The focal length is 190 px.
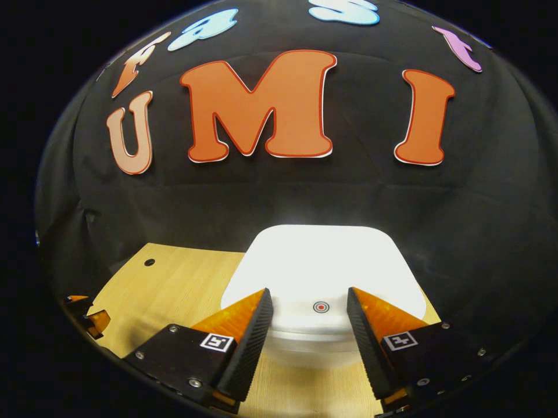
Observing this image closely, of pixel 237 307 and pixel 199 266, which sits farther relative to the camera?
pixel 199 266

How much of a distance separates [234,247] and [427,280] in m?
0.703

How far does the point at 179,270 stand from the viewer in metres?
0.523

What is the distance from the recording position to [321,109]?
12.55 inches

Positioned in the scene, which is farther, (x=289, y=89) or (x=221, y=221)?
(x=221, y=221)

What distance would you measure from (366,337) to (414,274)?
25.14 inches

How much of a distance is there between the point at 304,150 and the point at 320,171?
66mm

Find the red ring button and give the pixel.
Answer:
[321,307]

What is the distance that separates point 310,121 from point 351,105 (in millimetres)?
97

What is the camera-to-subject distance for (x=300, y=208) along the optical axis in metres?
0.463

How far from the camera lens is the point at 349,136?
1.132ft

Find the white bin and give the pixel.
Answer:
[322, 273]

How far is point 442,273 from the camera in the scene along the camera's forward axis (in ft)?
1.405

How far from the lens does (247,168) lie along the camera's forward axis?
16.41 inches

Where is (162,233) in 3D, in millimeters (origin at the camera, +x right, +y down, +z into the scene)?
(-445, 99, 600)

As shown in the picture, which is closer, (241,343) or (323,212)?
(241,343)

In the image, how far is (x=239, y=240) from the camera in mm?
561

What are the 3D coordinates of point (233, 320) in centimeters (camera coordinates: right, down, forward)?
(-3.2, 8.0, 9.7)

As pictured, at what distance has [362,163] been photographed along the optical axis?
0.375 metres
